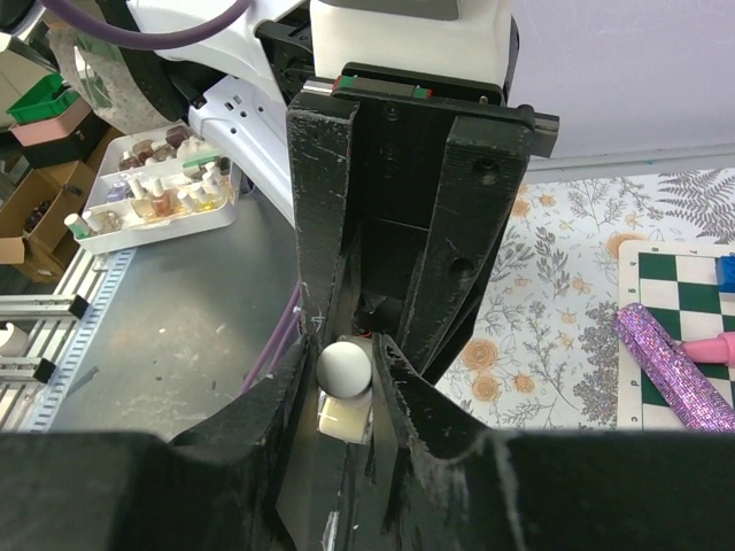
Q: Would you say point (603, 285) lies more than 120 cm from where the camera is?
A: No
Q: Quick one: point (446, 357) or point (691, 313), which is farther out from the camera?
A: Point (691, 313)
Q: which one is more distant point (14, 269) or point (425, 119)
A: Point (14, 269)
